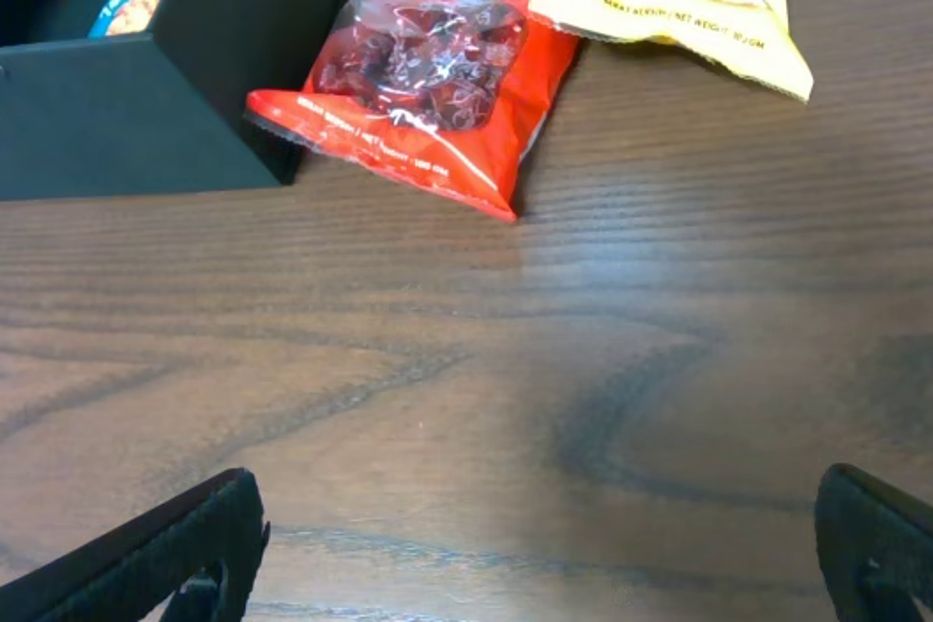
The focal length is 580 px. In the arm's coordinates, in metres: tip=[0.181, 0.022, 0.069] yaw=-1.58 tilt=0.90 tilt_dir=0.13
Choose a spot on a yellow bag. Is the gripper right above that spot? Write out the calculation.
Yellow bag: pixel (725, 20)
Going straight down, the gripper lands at: (578, 543)
Error right in the image ~ 0.061 m
Error up in the image ~ 0.175 m
Image right, in the arm's axes = (cos(yaw), sin(yaw)) = (cos(-1.58), sin(-1.58)) = (-0.009, -1.000)
Image up, in the arm's axes = (-sin(yaw), cos(yaw)) = (1.000, -0.009)
Move = error right * image right + error up * image up = 0.061 * (-0.009, -1.000) + 0.175 * (1.000, -0.009) = (0.174, -0.063) m
New position = tip + move = (0.181, 0.022) + (0.174, -0.063) = (0.355, -0.041) m
Length of the move = sqrt(0.174**2 + (-0.063)**2) = 0.185 m
Lined up (within 0.02 m)? 0.185 >= 0.02, so no
